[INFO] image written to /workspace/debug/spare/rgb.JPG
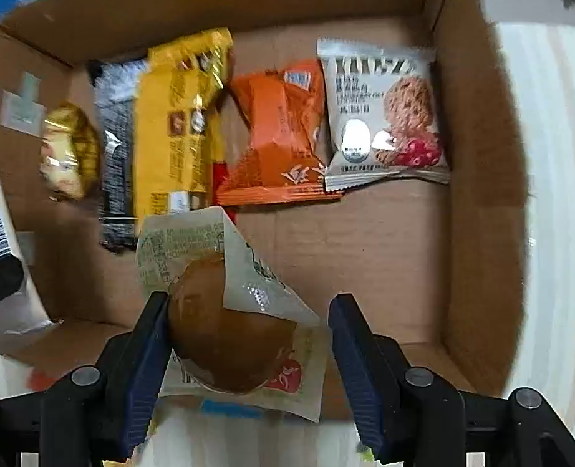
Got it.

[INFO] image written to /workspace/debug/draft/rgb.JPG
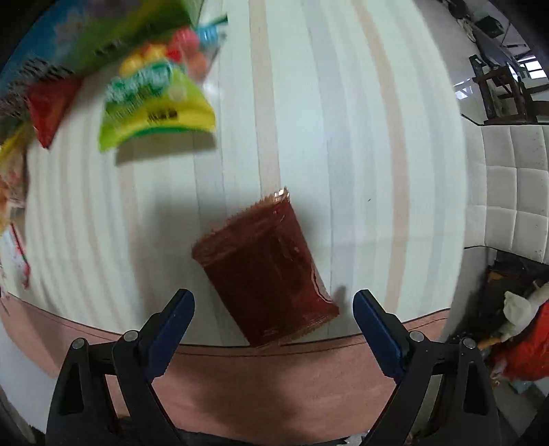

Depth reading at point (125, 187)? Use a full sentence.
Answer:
The image puts point (125, 187) at a depth of 106 mm.
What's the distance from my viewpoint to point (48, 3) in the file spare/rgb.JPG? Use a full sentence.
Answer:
From the lens, point (48, 3) in the file spare/rgb.JPG is about 193 mm away.
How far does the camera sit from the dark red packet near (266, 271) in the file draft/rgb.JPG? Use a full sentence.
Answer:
The dark red packet near (266, 271) in the file draft/rgb.JPG has a depth from the camera of 119 mm.
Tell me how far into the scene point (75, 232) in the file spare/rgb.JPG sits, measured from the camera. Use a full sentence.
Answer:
The distance between the camera and point (75, 232) in the file spare/rgb.JPG comes out to 298 mm.
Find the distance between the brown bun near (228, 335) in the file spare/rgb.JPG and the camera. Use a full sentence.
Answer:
The camera is separated from the brown bun near (228, 335) in the file spare/rgb.JPG by 110 mm.
